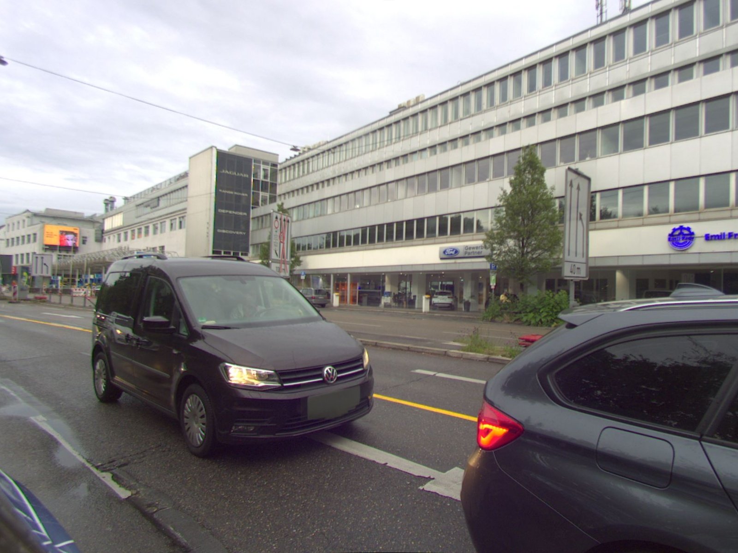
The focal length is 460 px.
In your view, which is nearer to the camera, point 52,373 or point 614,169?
point 52,373

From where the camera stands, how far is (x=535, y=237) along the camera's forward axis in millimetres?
23723

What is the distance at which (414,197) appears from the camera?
121 feet

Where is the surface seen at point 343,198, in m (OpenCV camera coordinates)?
(-2.54, -7.67, 46.77)

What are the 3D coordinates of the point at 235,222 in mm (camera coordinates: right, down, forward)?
(-17516, -6893, 61669)

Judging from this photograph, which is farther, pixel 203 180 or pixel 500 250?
pixel 203 180

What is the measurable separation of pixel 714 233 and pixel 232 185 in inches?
2129

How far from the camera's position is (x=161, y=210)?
75147 millimetres

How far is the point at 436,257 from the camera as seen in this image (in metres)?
34.5

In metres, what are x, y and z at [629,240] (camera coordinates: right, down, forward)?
(13.54, -1.82, 23.28)

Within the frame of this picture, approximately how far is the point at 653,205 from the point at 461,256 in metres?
12.2

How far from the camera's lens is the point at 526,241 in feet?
80.3

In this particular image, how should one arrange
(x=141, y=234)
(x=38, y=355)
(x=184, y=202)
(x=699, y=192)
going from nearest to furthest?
(x=38, y=355), (x=699, y=192), (x=184, y=202), (x=141, y=234)

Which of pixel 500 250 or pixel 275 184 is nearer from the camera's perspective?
pixel 500 250

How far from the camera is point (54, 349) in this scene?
10.5 metres

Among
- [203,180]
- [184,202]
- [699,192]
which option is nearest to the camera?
[699,192]

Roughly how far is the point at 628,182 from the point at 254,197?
168 feet

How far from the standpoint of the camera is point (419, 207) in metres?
36.2

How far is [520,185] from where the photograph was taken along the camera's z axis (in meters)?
24.9

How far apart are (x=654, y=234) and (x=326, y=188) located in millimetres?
39143

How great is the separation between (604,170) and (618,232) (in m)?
3.51

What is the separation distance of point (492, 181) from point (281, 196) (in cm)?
3960

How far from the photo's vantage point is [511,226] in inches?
950
